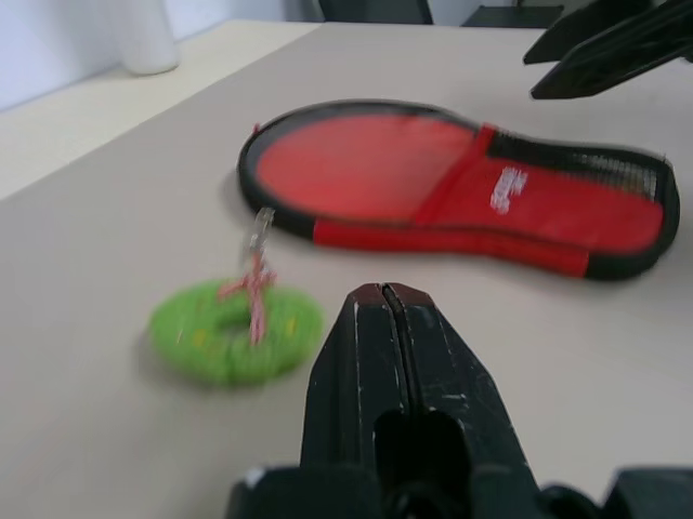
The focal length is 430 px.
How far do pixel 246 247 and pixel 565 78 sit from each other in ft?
0.621

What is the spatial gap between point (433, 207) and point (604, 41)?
113mm

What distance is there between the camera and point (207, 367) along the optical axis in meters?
0.176

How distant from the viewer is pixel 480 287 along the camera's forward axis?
8.07 inches

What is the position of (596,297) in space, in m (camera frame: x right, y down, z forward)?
(0.115, 0.017, 0.194)

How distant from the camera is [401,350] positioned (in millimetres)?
67

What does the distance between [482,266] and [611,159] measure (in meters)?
0.131

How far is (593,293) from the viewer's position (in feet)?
0.647

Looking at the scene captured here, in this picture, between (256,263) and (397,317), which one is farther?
(256,263)

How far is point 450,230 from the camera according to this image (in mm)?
230

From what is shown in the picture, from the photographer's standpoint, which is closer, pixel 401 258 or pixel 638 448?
pixel 638 448

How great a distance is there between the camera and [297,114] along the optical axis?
0.367 m

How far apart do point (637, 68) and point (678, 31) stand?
0.063ft

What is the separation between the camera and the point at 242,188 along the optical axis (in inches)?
11.35

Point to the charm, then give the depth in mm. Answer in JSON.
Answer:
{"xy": [234, 330], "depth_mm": 193}

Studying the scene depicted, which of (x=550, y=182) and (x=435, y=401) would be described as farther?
(x=550, y=182)

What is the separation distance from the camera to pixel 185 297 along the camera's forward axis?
20.6 cm

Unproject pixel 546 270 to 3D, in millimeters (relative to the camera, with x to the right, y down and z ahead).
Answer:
(100, 5, 211)
